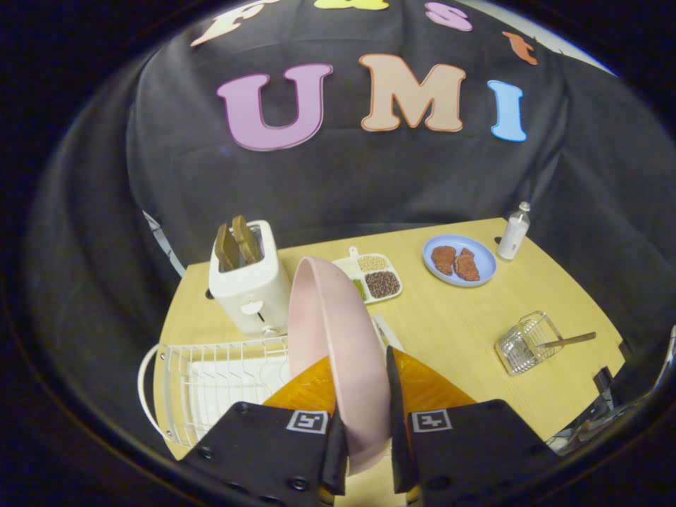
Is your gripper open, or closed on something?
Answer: Closed on a pink object
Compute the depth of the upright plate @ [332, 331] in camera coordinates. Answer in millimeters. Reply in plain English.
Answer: Roughly 91 millimetres.
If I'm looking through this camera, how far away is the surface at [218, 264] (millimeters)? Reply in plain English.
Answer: About 347 millimetres.
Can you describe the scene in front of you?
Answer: A light wooden table stands in front of a black cloth backdrop with colourful letters on it. On the table are a toaster holding slices of bread, a wire dish rack, a divided dish of small foods, a plate with two brown pieces of food, a bottle and a small wire basket with a handle. My gripper is holding a round, dish-like item over the table.
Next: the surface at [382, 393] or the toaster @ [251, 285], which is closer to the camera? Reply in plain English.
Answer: Looks like the surface at [382, 393].
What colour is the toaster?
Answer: White
